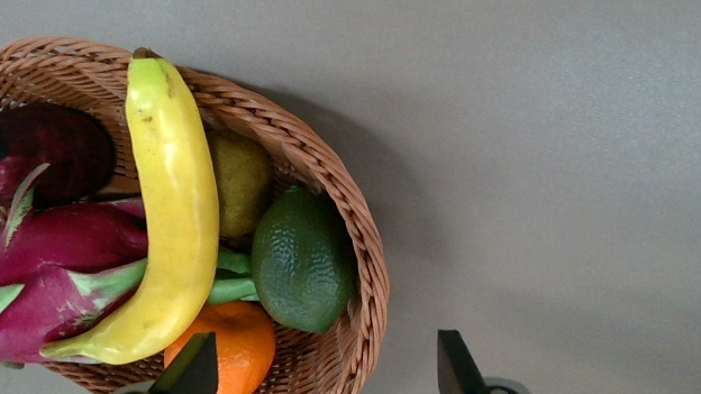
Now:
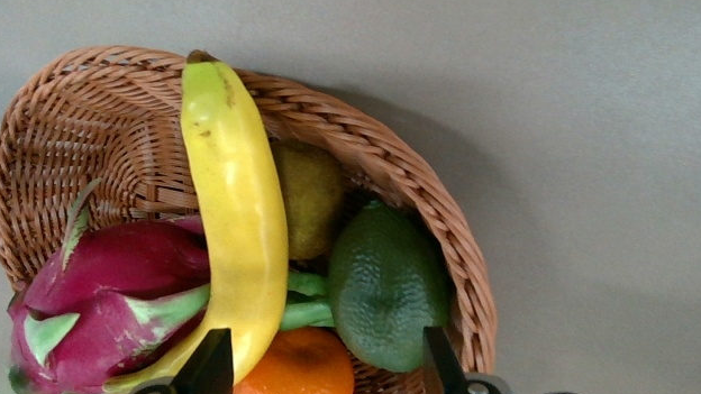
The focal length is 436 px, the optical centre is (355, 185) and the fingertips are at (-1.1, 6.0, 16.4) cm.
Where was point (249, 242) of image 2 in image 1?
[183, 215]
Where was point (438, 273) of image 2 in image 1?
[344, 246]
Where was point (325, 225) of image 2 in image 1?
[250, 206]
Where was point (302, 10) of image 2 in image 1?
[241, 18]
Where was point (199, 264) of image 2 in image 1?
[139, 243]
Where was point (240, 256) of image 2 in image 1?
[175, 227]
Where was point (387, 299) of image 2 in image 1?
[298, 266]
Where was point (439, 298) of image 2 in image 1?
[344, 267]
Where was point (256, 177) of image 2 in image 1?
[192, 159]
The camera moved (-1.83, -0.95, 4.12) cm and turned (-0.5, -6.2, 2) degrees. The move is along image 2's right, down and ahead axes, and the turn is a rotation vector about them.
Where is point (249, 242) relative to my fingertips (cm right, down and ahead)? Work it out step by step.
In image 1: (183, 215)
Lens distortion: small
Without the rotation = (183, 215) rotated by (0.5, 6.2, -2) degrees = (237, 215)
Disparity in y = 215 − 242 = -27 px
Pixels from centre = 215 − 185 = 30 px
Depth = (focal length × move down − pixels from centre × move ahead) / disparity = (436 × (-0.95) − 30 × 4.12) / (-27) = (-414.2 − 123.6) / (-27) = -537.8 / (-27) = 19.9 cm
Right of the camera = (x − centre x) × depth / focal length = (249 − 355) × 19.9 / 436 = -4.8 cm
Down from the camera = (y − centre y) × depth / focal length = (242 − 185) × 19.9 / 436 = 2.6 cm
Offset = (right, down, depth) − fingertips = (-4.8, 2.6, 19.9) − (-1.1, 6.0, 16.4) = (-3.7, -3.4, 3.5) cm
Is that point where the fingertips would close? no
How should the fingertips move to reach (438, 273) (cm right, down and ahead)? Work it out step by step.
In image 1: (344, 246)
Lens distortion: small
Without the rotation = (344, 246) rotated by (0.5, 6.2, -2) degrees = (393, 242)
Disparity in x = 393 − 438 = -45 px
Pixels from centre = 393 − 355 = 38 px
Depth = (focal length × move right − pixels from centre × move ahead) / disparity = (436 × (-1.83) − 38 × 4.12) / (-45) = (-797.88 − 156.56) / (-45) = -954.44 / (-45) = 21.2 cm
Right of the camera = (x − centre x) × depth / focal length = (438 − 355) × 21.2 / 436 = 4.0 cm
Down from the camera = (y − centre y) × depth / focal length = (273 − 185) × 21.2 / 436 = 4.3 cm
Offset = (right, down, depth) − fingertips = (4.0, 4.3, 21.2) − (-1.1, 6.0, 16.4) = (5.1, -1.7, 4.8) cm
Is that point where the fingertips would close? no
